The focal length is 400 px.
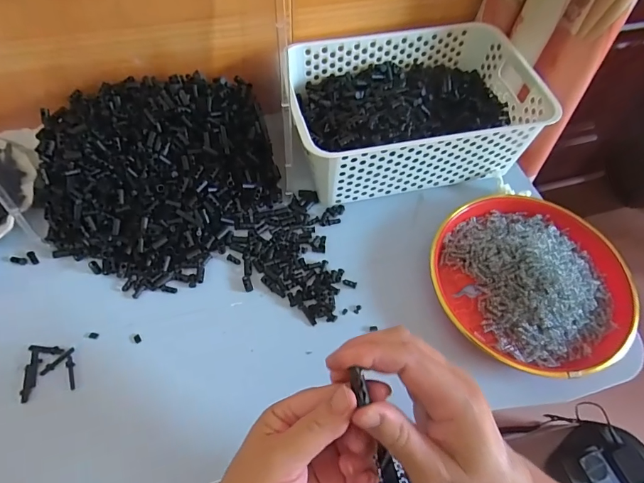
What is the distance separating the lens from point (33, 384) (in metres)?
0.387

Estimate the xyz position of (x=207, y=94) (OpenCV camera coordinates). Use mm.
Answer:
(-140, -179, 486)

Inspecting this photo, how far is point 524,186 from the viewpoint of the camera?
56.1cm

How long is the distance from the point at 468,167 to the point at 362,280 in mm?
206

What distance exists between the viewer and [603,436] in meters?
0.756

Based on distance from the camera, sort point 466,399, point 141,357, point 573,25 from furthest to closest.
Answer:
point 573,25 > point 141,357 > point 466,399

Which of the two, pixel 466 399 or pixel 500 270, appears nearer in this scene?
pixel 466 399

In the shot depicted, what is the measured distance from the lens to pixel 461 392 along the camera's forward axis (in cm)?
22.4

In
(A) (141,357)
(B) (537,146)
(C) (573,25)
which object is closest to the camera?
(A) (141,357)

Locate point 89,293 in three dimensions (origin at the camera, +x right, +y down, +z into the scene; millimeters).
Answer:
(-256, 58, 441)

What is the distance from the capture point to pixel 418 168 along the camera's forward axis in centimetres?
49.3

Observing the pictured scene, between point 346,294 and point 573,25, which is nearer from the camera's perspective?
point 346,294

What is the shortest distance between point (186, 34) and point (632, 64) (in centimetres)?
144.7

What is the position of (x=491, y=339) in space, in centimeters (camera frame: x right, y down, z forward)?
(18.4, 10.7, 43.5)

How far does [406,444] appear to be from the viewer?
0.728ft

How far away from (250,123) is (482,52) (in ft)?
1.148

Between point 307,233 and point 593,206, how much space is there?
169.6 cm

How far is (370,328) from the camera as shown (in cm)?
44.4

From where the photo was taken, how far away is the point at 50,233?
45.6cm

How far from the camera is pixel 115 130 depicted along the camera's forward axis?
47.2cm

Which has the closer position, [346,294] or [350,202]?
[346,294]

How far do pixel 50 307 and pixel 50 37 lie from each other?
30.0 cm

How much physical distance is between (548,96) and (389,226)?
0.242 m
